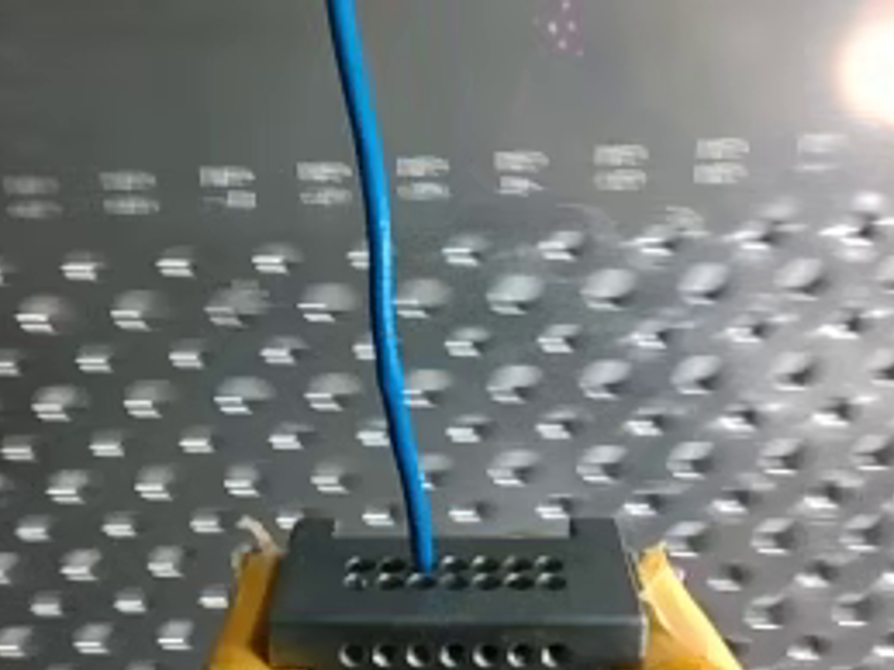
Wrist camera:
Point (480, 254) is 0.0 cm above the work surface.
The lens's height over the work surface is 21.7 cm.
